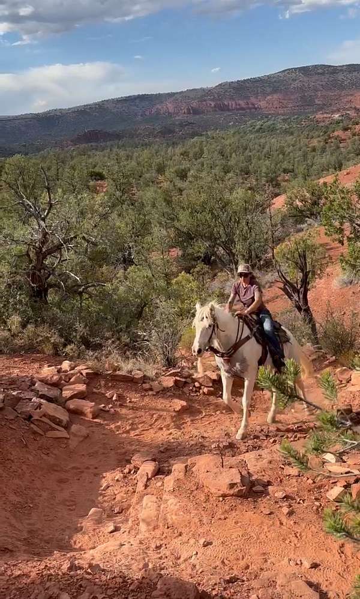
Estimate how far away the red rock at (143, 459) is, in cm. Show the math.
Edge pixels: (131, 463), (154, 452)
Physical size ≈ 34.9 cm
Apparent size = √((154 - 131)² + (463 - 452)²) = 25 px
Focal length ≈ 440 px
Distance = focal length × physical size / apparent size = 440 × 34.9 / 25 = 614.2 cm
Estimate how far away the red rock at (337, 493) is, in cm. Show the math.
Edge pixels: (326, 492), (345, 492)
Physical size ≈ 19.6 cm
Apparent size = 345 - 326 = 19 px
Distance = focal length × physical size / apparent size = 440 × 19.6 / 19 = 453.9 cm
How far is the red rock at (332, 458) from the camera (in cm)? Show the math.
Edge pixels: (321, 457), (340, 459)
Physical size ≈ 23.1 cm
Apparent size = √((340 - 321)² + (459 - 457)²) = 19 px
Distance = focal length × physical size / apparent size = 440 × 23.1 / 19 = 534.9 cm
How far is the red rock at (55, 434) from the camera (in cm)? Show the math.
Edge pixels: (45, 434), (68, 434)
Physical size ≈ 34.5 cm
Apparent size = 68 - 45 = 23 px
Distance = focal length × physical size / apparent size = 440 × 34.5 / 23 = 660.0 cm
